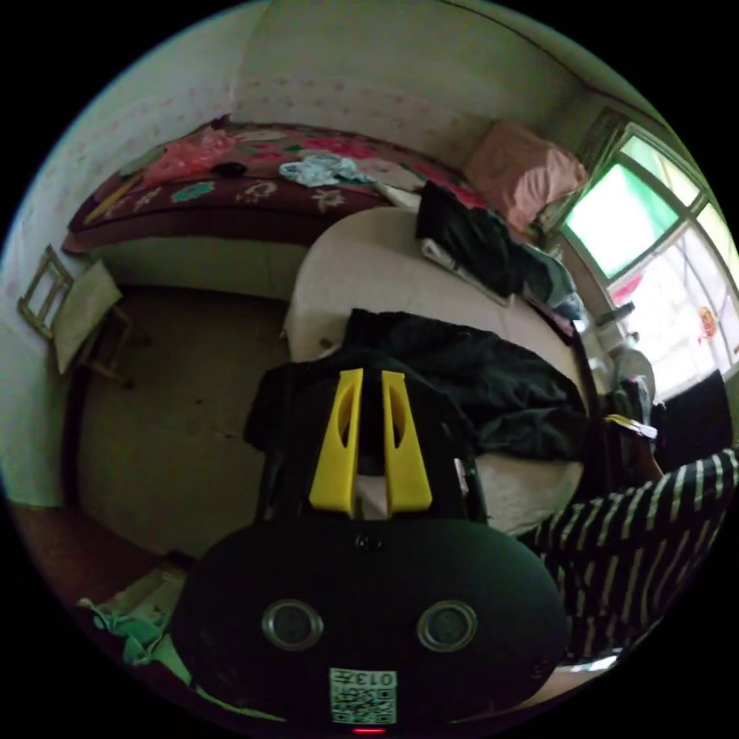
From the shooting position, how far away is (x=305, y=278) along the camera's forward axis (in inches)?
17.23

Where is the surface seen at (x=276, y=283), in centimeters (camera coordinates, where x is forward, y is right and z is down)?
(101.1, -50.1, -48.6)

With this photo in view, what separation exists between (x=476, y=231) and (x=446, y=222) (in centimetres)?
13.9

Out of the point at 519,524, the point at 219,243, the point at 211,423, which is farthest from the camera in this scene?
the point at 211,423

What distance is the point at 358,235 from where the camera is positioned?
54.8 centimetres

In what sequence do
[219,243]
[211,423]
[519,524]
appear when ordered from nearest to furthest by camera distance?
[519,524]
[219,243]
[211,423]

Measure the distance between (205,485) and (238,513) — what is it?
23.4 cm

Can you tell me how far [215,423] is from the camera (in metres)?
0.999

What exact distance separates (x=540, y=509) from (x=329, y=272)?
0.844 m

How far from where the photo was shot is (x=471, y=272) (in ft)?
1.976

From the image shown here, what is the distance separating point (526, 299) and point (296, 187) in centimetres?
108.1

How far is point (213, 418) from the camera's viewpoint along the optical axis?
3.288 feet

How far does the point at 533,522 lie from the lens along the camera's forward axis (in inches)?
15.90

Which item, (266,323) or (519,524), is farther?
(266,323)

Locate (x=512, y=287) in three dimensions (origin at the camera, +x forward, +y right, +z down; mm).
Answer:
(618, 485, -307)

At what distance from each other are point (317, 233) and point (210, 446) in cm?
118.0

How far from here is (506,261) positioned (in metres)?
0.587

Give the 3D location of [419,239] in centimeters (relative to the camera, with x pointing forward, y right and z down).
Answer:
(53.2, 13.3, -38.5)

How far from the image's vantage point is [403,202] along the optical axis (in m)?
0.793

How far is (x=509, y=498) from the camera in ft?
1.343

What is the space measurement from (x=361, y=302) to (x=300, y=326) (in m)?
0.145

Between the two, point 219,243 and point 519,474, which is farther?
point 219,243

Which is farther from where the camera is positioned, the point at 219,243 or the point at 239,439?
the point at 239,439
